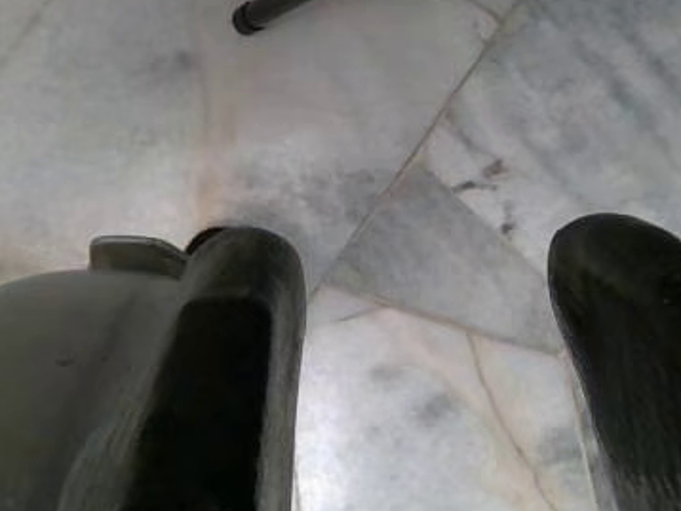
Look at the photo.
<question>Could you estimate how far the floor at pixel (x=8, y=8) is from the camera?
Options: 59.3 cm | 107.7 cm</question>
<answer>59.3 cm</answer>
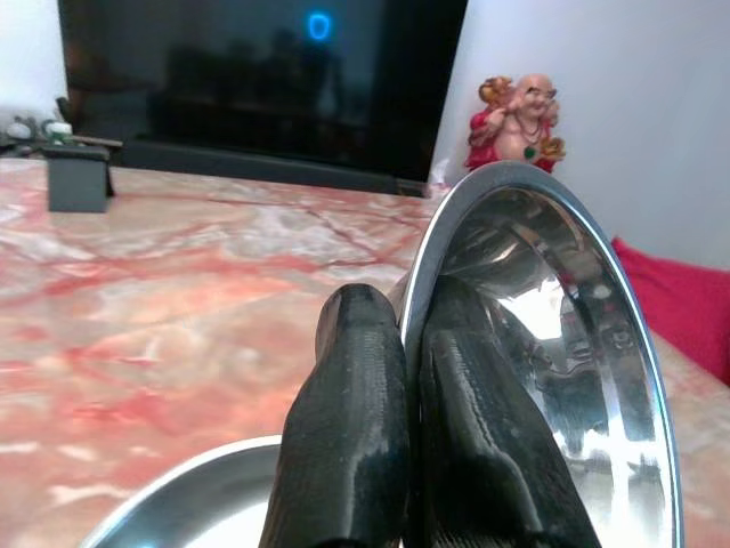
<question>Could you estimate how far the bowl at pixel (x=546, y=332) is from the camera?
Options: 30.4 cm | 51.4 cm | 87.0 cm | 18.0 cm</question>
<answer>18.0 cm</answer>
